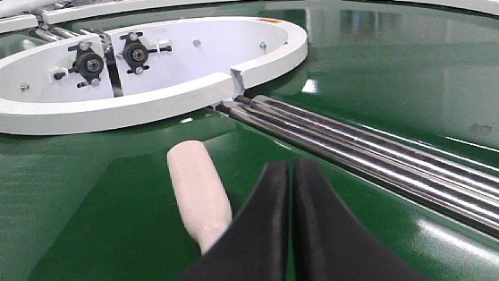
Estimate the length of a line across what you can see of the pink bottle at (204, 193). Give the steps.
Actual span ≈ 3.8 cm
Edges: (177, 204), (222, 186)
Apparent span = sqrt((222 - 177)^2 + (204 - 186)^2) = 48 px
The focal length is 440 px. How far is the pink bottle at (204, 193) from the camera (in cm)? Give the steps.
Depth = focal length * actual span / apparent span = 440 * 3.8 / 48 = 34.8 cm
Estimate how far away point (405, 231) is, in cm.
38.0
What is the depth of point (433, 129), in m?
0.555
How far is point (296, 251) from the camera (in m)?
0.096
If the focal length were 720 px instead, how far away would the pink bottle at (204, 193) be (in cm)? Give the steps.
Depth = focal length * actual span / apparent span = 720 * 3.8 / 48 = 57.0 cm
